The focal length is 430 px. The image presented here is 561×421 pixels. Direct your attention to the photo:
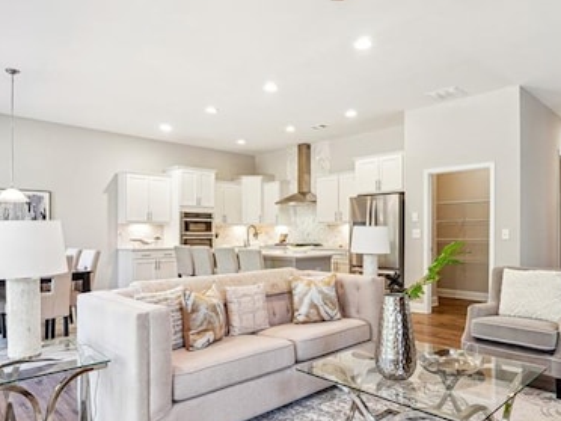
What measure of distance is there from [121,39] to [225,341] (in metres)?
3.07

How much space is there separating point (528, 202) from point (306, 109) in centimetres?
329

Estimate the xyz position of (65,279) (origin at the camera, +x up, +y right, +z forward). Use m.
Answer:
(-0.72, -2.17, 4.35)

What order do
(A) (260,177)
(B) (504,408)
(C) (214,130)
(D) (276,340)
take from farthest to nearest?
(A) (260,177), (C) (214,130), (D) (276,340), (B) (504,408)

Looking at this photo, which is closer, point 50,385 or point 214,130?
point 50,385

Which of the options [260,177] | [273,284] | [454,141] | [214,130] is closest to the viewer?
[273,284]

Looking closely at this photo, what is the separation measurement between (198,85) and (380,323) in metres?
4.17

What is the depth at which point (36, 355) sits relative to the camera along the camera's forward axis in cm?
207

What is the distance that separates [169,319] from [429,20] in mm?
3271

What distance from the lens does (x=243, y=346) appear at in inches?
103

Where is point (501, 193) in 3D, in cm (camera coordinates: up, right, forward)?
(19, 285, 556)

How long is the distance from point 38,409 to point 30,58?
3.99 meters

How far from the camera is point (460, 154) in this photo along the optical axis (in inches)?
235

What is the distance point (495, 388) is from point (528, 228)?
4.29m

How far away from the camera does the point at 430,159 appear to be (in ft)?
20.6

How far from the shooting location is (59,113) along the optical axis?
676cm

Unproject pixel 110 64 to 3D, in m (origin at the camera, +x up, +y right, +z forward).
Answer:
(1.54, -1.82, 4.82)

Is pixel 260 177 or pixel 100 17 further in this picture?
pixel 260 177

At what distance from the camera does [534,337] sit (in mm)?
3003

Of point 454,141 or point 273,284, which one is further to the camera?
point 454,141

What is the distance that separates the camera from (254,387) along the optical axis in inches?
98.2

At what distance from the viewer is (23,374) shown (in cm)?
187

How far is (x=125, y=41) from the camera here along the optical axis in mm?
4256
